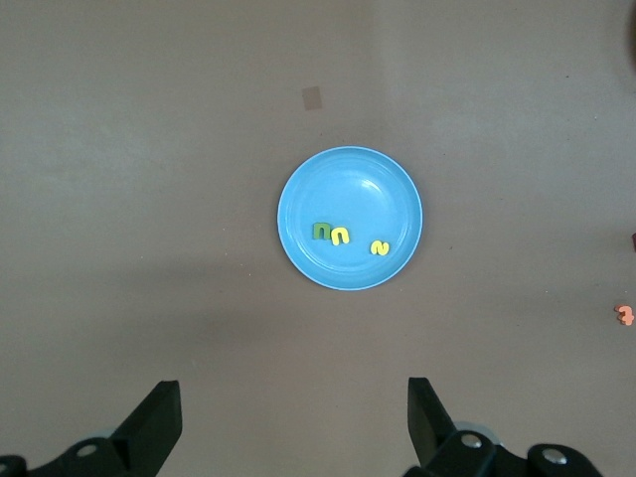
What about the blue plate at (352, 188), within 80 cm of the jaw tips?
Yes
